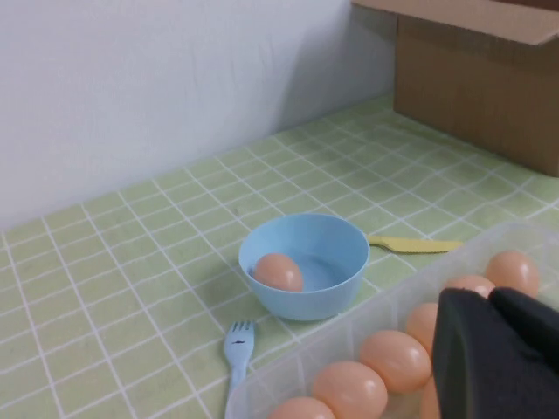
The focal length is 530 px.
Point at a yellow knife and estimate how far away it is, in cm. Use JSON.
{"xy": [398, 244], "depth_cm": 56.5}
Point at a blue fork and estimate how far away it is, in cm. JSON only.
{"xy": [239, 340], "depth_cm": 46.2}
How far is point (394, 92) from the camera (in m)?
0.847
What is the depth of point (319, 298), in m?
0.454
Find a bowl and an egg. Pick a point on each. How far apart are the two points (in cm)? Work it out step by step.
Bowl: at (328, 248), depth: about 54.4 cm
Egg: at (348, 386), depth: about 36.4 cm
Offset in the image plane: about 8.2 cm
Depth offset = 54.4 - 36.4 = 18.0 cm
Distance = sqrt(offset in the image plane^2 + depth offset^2) = sqrt(8.2^2 + 18.0^2) = 19.8 cm
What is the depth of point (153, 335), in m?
0.491
